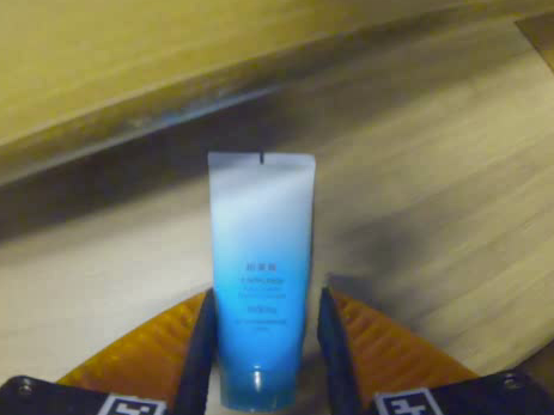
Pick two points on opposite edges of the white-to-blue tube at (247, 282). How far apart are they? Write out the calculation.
Physical span ≈ 3.7 cm
Edges: (213, 282), (310, 282)
Span in the image = 310 − 213 = 97 px
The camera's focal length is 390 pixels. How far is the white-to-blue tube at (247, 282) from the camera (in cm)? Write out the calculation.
Depth = focal length × physical span ÷ span in the image = 390 × 3.7 ÷ 97 = 14.9 cm
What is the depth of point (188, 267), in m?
0.162
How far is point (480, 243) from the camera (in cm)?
16.8
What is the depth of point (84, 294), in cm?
15.5
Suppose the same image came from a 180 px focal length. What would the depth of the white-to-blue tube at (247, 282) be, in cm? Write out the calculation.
Depth = focal length × physical span ÷ span in the image = 180 × 3.7 ÷ 97 = 6.9 cm
